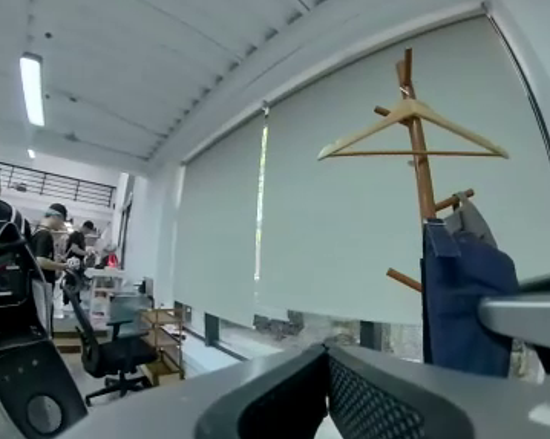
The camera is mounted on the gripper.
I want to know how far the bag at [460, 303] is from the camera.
128 mm
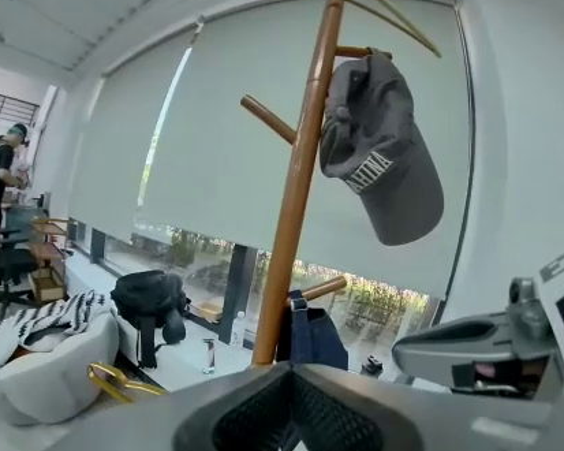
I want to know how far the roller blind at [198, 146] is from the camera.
1107 mm
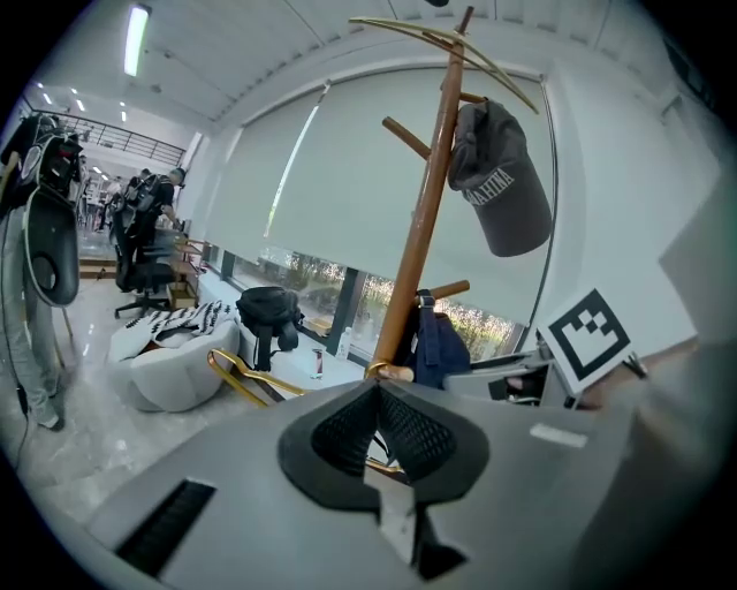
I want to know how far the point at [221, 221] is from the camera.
1600 mm
